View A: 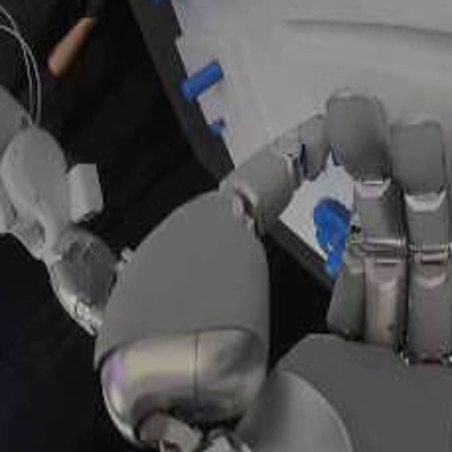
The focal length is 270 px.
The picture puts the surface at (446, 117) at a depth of 7.4 cm.
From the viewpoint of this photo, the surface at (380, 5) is 7.4 cm away.
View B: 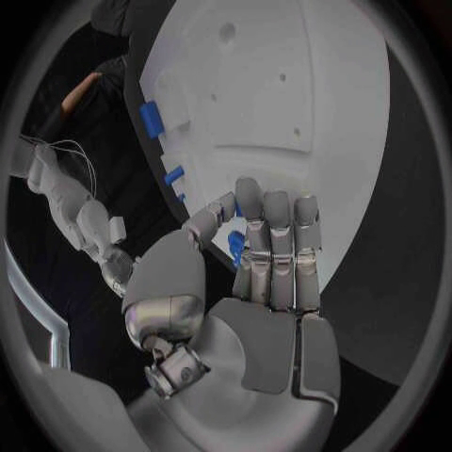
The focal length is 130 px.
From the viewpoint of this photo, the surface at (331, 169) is 7.2 cm away.
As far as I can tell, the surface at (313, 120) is 6.3 cm from the camera.
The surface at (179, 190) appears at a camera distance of 29.9 cm.
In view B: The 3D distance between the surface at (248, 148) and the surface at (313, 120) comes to 6.1 cm.
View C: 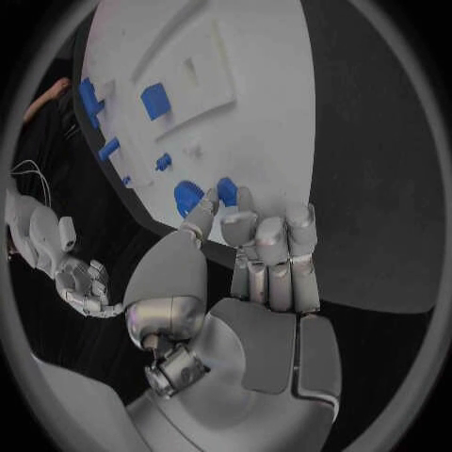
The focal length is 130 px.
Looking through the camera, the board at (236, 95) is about 7.4 cm away.
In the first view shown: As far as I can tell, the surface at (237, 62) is 20.1 cm from the camera.
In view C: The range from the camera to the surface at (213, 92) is 7.1 cm.
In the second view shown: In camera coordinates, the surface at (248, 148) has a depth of 11.1 cm.
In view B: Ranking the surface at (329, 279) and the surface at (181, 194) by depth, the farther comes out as the surface at (181, 194).
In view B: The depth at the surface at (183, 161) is 20.3 cm.
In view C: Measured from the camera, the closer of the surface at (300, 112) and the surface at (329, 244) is the surface at (300, 112).
